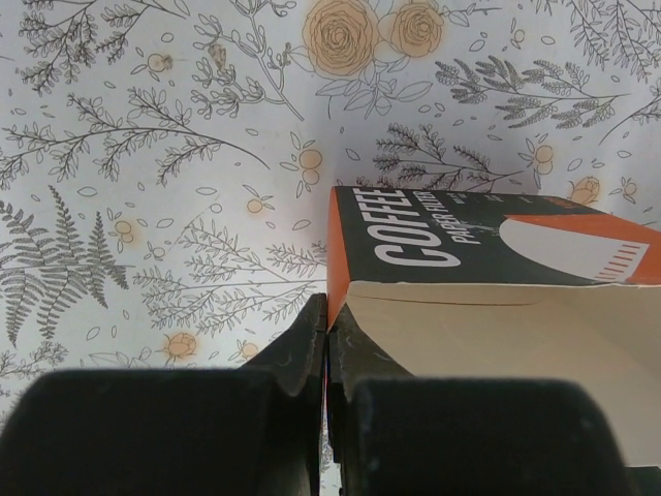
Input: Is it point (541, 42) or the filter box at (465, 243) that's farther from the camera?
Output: Point (541, 42)
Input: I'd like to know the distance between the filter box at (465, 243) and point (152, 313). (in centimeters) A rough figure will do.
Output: 20 centimeters
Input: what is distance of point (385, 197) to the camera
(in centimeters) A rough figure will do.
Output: 22 centimeters
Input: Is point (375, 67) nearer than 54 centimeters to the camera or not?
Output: Yes
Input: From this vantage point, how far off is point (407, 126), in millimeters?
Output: 228 millimeters
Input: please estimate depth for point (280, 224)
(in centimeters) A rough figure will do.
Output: 24 centimeters
